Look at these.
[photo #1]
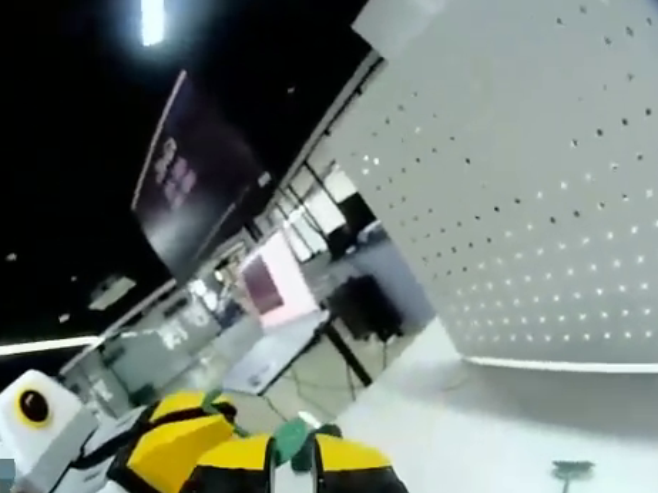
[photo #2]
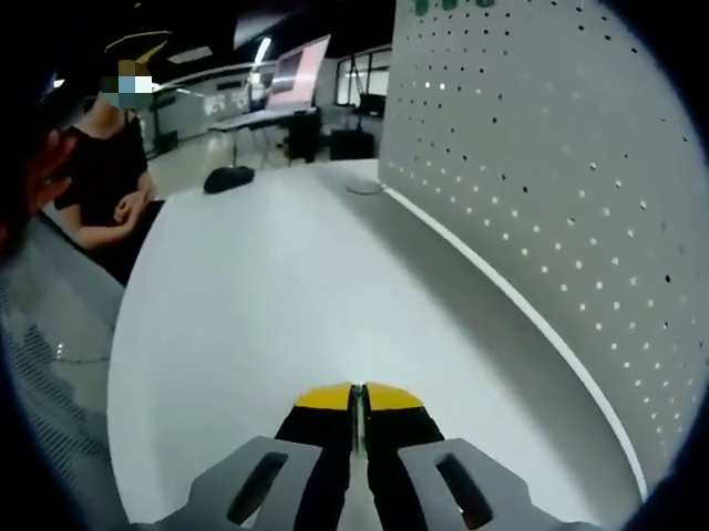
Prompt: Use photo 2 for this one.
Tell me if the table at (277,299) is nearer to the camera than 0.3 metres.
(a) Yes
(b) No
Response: a

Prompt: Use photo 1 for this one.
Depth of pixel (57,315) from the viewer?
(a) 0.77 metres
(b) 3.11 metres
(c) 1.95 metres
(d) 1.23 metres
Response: b

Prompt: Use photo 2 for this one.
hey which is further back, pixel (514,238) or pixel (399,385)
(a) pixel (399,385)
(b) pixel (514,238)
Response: b

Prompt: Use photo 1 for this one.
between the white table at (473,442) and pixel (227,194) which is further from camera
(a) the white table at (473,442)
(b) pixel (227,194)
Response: b

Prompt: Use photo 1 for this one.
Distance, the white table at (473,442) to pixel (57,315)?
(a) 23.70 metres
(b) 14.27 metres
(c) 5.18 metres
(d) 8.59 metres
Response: c

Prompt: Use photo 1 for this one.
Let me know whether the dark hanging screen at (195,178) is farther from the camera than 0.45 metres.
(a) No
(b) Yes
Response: b

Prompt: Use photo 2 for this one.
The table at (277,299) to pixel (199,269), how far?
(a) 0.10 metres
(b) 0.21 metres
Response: a

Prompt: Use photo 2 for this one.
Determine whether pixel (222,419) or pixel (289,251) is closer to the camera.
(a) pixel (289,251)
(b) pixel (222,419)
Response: b

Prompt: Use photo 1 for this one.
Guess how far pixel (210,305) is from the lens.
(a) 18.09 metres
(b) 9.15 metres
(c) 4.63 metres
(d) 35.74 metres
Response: c

